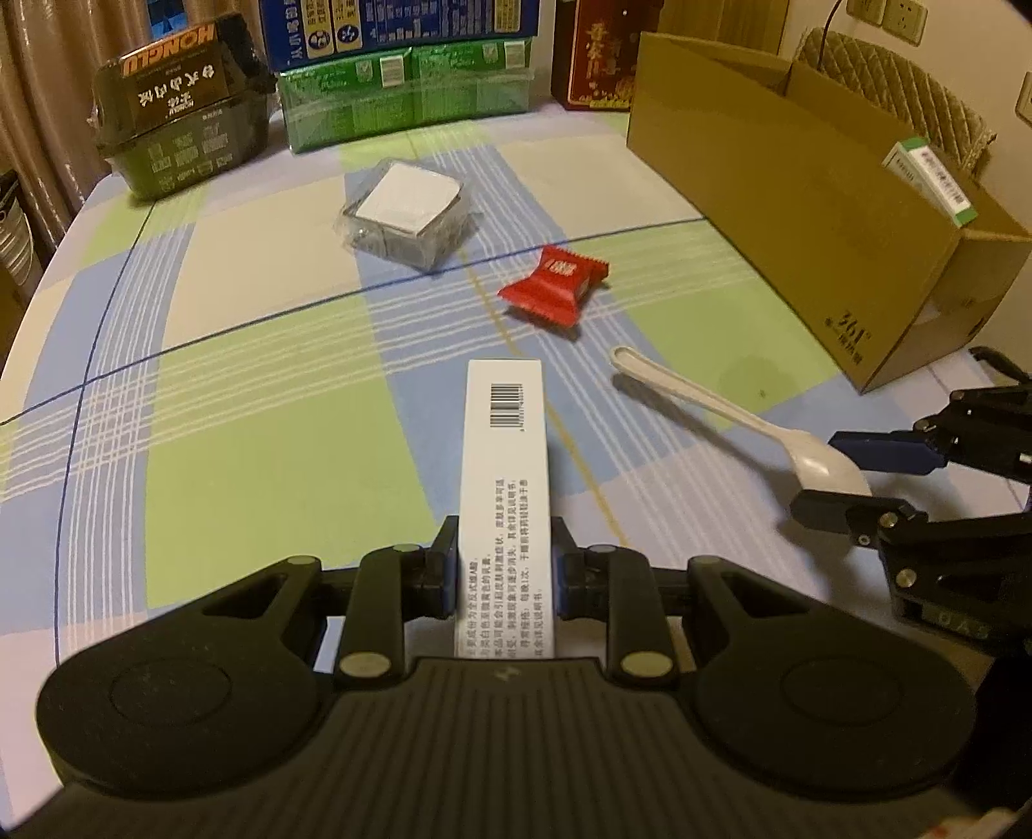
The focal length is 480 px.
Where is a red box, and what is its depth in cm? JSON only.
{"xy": [594, 58], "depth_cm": 42.0}
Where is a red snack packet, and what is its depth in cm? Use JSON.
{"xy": [554, 284], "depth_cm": 26.2}
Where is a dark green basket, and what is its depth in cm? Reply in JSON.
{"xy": [180, 122], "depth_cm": 31.7}
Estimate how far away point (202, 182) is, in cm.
39.0
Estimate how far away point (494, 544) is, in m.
0.12
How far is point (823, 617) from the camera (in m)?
0.06
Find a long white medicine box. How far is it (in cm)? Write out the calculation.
Pixel: (505, 452)
Edge pixels: (460, 509), (549, 509)
Size in the image = 549 - 460 = 89 px
Real size: about 2.5 cm
Distance from the camera = focal length * real size / size in the image = 480 * 2.5 / 89 = 13.5 cm
